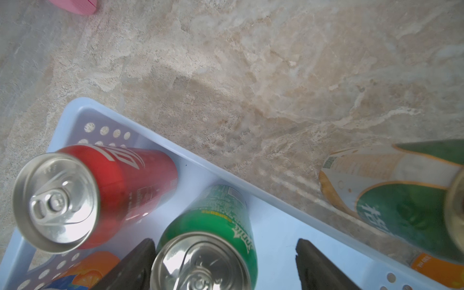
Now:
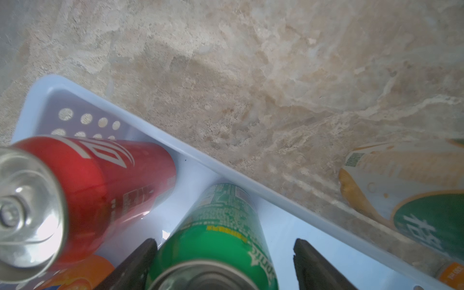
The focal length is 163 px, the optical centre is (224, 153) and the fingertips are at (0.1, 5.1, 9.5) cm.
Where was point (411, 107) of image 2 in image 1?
[378, 118]
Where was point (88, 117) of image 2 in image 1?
[106, 129]
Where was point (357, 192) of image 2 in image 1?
[331, 189]
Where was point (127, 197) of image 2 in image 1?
[139, 192]
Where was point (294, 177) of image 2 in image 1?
[281, 179]
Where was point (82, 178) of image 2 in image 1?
[109, 175]
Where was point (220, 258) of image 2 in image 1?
[211, 231]
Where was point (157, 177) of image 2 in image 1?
[162, 179]
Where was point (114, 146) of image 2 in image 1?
[129, 152]
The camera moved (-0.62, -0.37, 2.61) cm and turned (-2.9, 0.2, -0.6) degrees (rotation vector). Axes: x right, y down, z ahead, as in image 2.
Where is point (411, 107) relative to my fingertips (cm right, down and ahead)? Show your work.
Match in image 1: (378, 118)
Lens distortion: small
With the camera's turn undone = (378, 118) rotated by (2.9, -0.2, 0.6) degrees = (379, 111)
Disparity in x = 379 − 411 = -32 px
Pixels from centre = 379 − 224 = 155 px
Depth = (focal length × move right − pixels from centre × move ahead) ÷ disparity = (163 × (-0.62) − 155 × 2.61) ÷ (-32) = (-101.06 − 404.55) ÷ (-32) = -505.61 ÷ (-32) = 15.8 cm
Right of the camera ≈ 18.1 cm
Down from the camera ≈ -4.2 cm
From the fingertips = (right, down, depth) − fingertips = (18.1, -4.2, 15.8) − (0.1, 5.1, 9.5) = (18.0, -9.3, 6.3) cm
If I closed now, would that point be between the fingertips? no
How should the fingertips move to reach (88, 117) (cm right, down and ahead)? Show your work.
Match in image 1: (106, 129)
Lens distortion: small
With the camera's turn undone = (106, 129) rotated by (2.9, -0.2, 0.6) degrees = (104, 119)
Disparity in x = 104 − 88 = 16 px
Pixels from centre = 104 − 224 = -120 px
Depth = (focal length × move right − pixels from centre × move ahead) ÷ disparity = (163 × (-0.62) − (-120) × 2.61) ÷ 16 = (-101.06 − (-313.2)) ÷ 16 = 212.14 ÷ 16 = 13.3 cm
Right of the camera = (x − centre x) × depth ÷ focal length = (88 − 224) × 13.3 ÷ 163 = -11.1 cm
Down from the camera = (y − centre y) × depth ÷ focal length = (117 − 153) × 13.3 ÷ 163 = -2.9 cm
From the fingertips = (right, down, depth) − fingertips = (-11.1, -2.9, 13.3) − (0.1, 5.1, 9.5) = (-11.2, -8.0, 3.8) cm
If I closed now, would that point be between the fingertips? no
